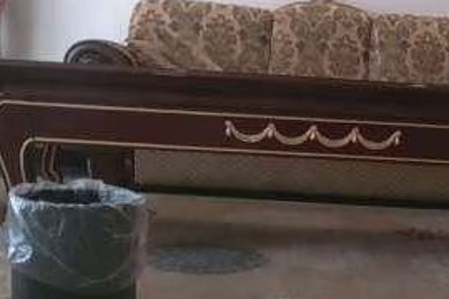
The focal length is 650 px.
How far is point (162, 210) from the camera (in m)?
2.52
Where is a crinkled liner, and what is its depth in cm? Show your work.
Pixel: (74, 233)
Edge pixels: (6, 215), (143, 252)
Span in the image = √((143 - 6)² + (252 - 215)²) = 142 px
Actual span ≈ 23.3 cm
Distance = focal length × actual span / span in the image = 650 × 23.3 / 142 = 106.7 cm
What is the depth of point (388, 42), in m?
3.41
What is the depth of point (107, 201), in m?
1.25
